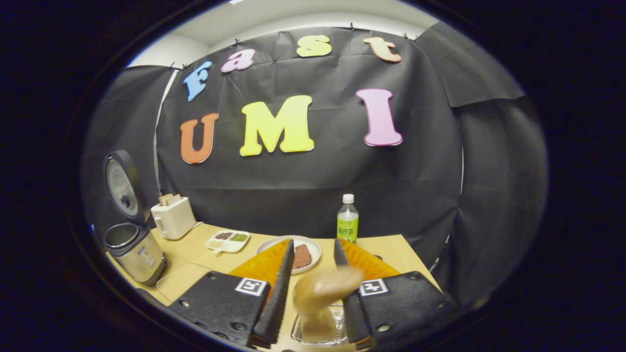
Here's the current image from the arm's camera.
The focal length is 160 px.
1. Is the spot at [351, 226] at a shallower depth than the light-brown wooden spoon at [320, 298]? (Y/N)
N
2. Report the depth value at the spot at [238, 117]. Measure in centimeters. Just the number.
64.4
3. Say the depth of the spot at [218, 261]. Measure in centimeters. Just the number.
35.1
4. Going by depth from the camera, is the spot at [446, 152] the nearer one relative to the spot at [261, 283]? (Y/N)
N
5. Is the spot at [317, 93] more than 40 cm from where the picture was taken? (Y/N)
Y
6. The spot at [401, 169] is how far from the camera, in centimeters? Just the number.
59.9
